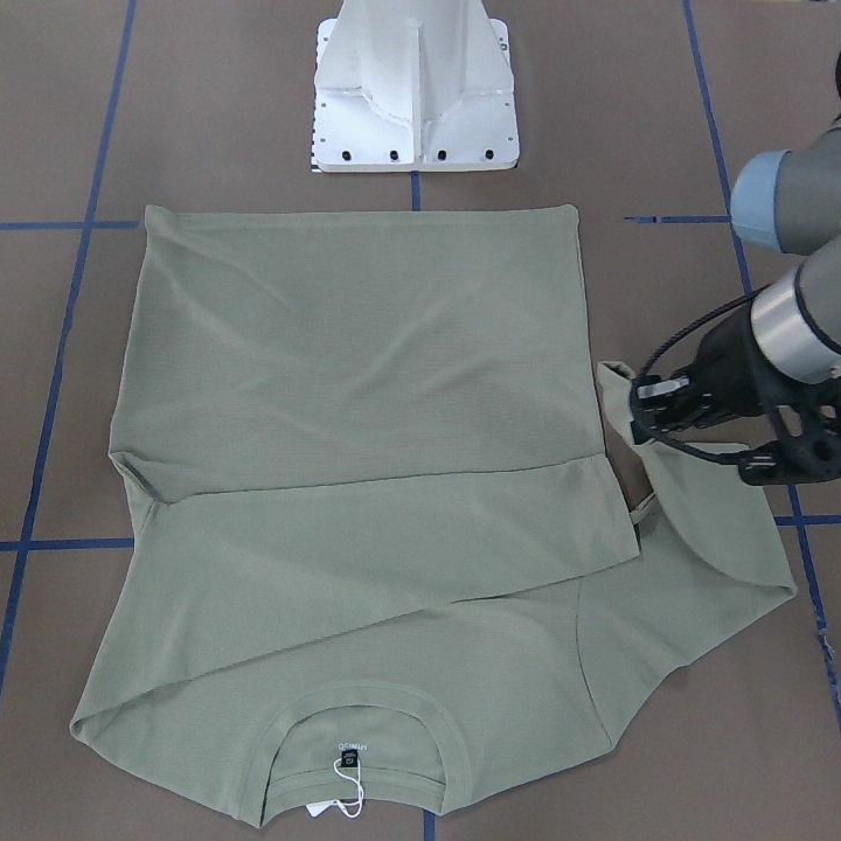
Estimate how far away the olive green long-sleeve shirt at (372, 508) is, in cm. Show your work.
Edge pixels: (364, 201), (381, 814)
Actual size ≈ 68.6 cm
Size in pixels = √((381 − 364)² + (814 − 201)²) = 613 px
Focal length ≈ 810 px
Distance = focal length × actual size / size in pixels = 810 × 68.6 / 613 = 90.6 cm
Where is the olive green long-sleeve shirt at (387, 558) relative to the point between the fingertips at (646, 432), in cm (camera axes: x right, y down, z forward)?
-24.1, 12.8, 9.9
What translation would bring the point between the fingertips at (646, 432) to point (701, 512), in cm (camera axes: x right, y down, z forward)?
8.4, 8.4, 12.8
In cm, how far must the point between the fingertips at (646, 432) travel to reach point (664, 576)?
18.6
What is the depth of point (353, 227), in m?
0.983
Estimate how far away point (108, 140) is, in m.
1.028
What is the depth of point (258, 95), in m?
1.076
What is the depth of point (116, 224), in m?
0.976
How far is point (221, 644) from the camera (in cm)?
77.5
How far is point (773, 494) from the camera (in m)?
0.868
